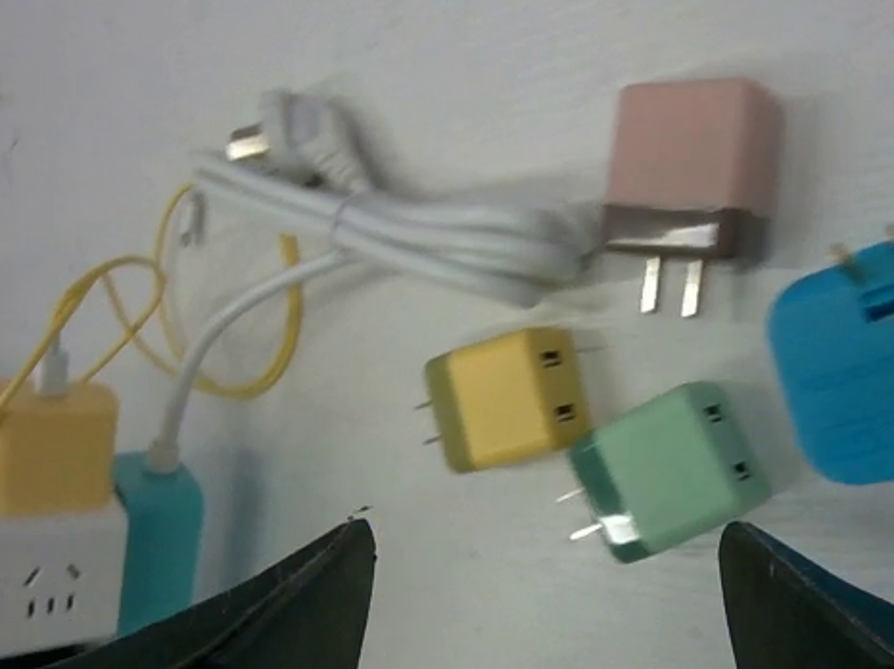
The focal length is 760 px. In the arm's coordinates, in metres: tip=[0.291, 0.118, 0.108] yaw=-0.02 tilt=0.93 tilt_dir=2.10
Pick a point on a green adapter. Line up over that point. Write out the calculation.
Green adapter: at (668, 472)
Where the gripper would land: (695, 487)
Gap right in the image ≈ -0.008 m
Gap up in the image ≈ 0.004 m
Image right, in the arm's axes = (cos(yaw), sin(yaw)) = (cos(-0.02), sin(-0.02)) = (1.000, -0.020)
Image up, in the arm's axes = (-sin(yaw), cos(yaw)) = (0.020, 1.000)
Move = gap right × image right + gap up × image up = -0.008 × (1.000, -0.020) + 0.004 × (0.020, 1.000) = (-0.008, 0.004) m
New position = tip + move = (0.291, 0.118) + (-0.008, 0.004) = (0.283, 0.122) m
Length of the move = √((-0.008)² + 0.004²) = 0.009 m
Lined up already (within 0.02 m)? 0.009 < 0.02, so yes
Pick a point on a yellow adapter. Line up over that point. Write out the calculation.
Yellow adapter: at (505, 399)
Where the gripper would land: (695, 487)
Gap right in the image ≈ -0.064 m
Gap up in the image ≈ 0.022 m
Image right, in the arm's axes = (cos(yaw), sin(yaw)) = (cos(-0.02), sin(-0.02)) = (1.000, -0.020)
Image up, in the arm's axes = (-sin(yaw), cos(yaw)) = (0.020, 1.000)
Move = gap right × image right + gap up × image up = -0.064 × (1.000, -0.020) + 0.022 × (0.020, 1.000) = (-0.064, 0.023) m
New position = tip + move = (0.291, 0.118) + (-0.064, 0.023) = (0.227, 0.141) m
Length of the move = √((-0.064)² + 0.023²) = 0.068 m
Lined up already (within 0.02 m)? 0.068 ≥ 0.02, so no
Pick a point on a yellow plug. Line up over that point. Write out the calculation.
Yellow plug: at (43, 447)
Where the gripper would land: (695, 487)
Gap right in the image ≈ -0.211 m
Gap up in the image ≈ 0.005 m
Image right, in the arm's axes = (cos(yaw), sin(yaw)) = (cos(-0.02), sin(-0.02)) = (1.000, -0.020)
Image up, in the arm's axes = (-sin(yaw), cos(yaw)) = (0.020, 1.000)
Move = gap right × image right + gap up × image up = -0.211 × (1.000, -0.020) + 0.005 × (0.020, 1.000) = (-0.211, 0.009) m
New position = tip + move = (0.291, 0.118) + (-0.211, 0.009) = (0.080, 0.127) m
Length of the move = √((-0.211)² + 0.009²) = 0.211 m
Lined up already (within 0.02 m)? 0.211 ≥ 0.02, so no
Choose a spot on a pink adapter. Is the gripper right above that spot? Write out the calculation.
Pink adapter: at (691, 160)
Where the gripper would land: (695, 487)
Gap right in the image ≈ -0.003 m
Gap up in the image ≈ 0.087 m
Image right, in the arm's axes = (cos(yaw), sin(yaw)) = (cos(-0.02), sin(-0.02)) = (1.000, -0.020)
Image up, in the arm's axes = (-sin(yaw), cos(yaw)) = (0.020, 1.000)
Move = gap right × image right + gap up × image up = -0.003 × (1.000, -0.020) + 0.087 × (0.020, 1.000) = (-0.001, 0.087) m
New position = tip + move = (0.291, 0.118) + (-0.001, 0.087) = (0.290, 0.205) m
Length of the move = √((-0.001)² + 0.087²) = 0.087 m
Lined up (within 0.02 m)? 0.087 ≥ 0.02, so no
